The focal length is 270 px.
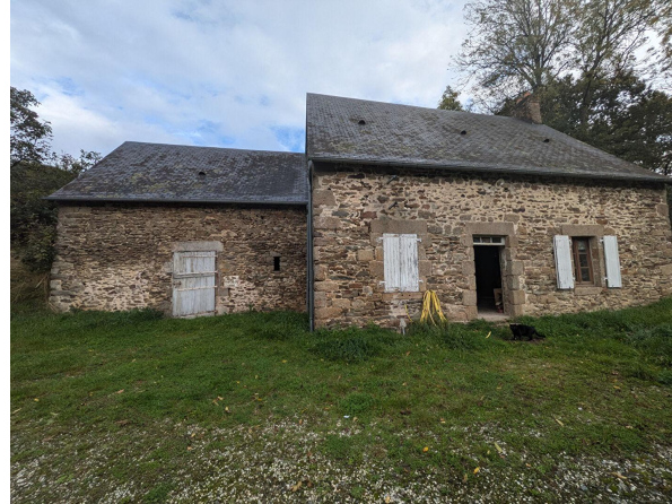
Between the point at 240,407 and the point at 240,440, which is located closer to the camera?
the point at 240,440

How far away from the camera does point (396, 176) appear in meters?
6.05

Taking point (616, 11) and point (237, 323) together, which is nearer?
point (237, 323)

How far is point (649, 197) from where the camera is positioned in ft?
22.9

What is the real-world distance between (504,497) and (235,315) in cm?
702

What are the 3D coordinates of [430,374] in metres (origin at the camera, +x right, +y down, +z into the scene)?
(1.33, 1.71, 3.81)

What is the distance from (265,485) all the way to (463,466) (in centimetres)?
154

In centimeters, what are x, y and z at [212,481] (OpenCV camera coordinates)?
(-93, 173, 211)

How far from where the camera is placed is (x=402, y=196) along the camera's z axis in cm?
604

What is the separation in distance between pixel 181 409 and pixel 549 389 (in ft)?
14.4

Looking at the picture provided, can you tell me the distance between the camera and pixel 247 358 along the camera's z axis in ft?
15.2

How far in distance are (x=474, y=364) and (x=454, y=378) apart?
674 mm

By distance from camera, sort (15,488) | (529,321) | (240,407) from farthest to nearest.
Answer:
(529,321) > (240,407) > (15,488)

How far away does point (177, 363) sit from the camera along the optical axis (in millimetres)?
4518

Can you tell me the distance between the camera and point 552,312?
6.24 metres

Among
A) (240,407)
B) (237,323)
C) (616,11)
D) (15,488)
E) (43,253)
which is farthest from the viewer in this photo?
(616,11)

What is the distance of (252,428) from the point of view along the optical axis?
2776mm

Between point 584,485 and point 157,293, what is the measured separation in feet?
29.9

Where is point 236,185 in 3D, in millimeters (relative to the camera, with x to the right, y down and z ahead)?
(-3211, -2152, 9042)

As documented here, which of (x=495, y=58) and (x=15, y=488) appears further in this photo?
(x=495, y=58)

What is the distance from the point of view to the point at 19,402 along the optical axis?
11.4ft

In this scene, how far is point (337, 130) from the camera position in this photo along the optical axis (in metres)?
7.09

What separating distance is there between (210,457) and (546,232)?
7.68 metres
